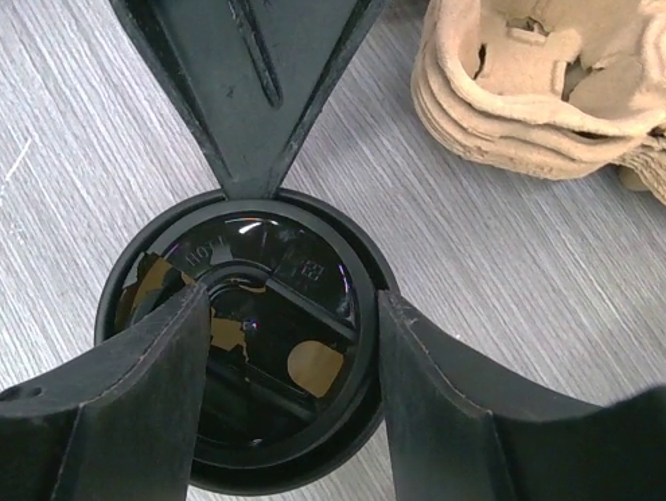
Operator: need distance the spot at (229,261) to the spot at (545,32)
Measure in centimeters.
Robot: 21.7cm
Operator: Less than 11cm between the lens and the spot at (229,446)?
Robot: nope
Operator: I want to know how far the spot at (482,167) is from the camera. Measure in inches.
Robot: 11.5in
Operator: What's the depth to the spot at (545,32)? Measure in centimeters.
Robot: 27.0cm
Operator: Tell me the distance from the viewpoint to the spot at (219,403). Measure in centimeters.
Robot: 13.9cm
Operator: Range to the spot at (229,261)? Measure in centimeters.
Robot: 14.4cm
